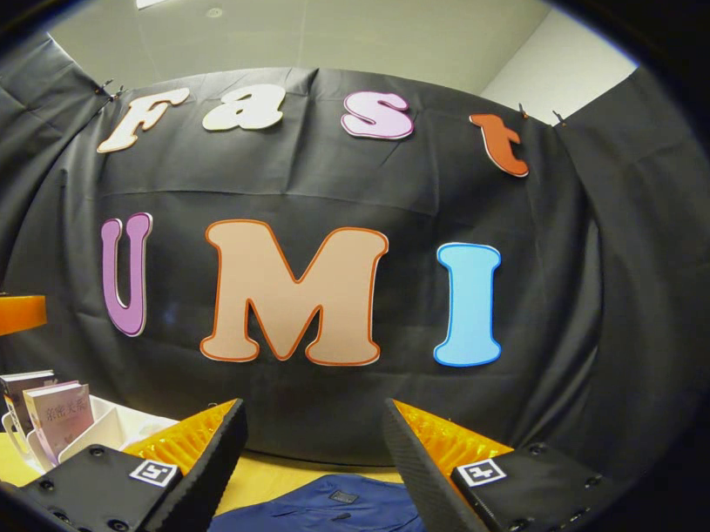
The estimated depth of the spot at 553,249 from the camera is 59 centimetres.
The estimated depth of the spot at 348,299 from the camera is 52 centimetres.
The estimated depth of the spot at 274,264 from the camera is 52 centimetres.
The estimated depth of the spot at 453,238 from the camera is 57 centimetres.
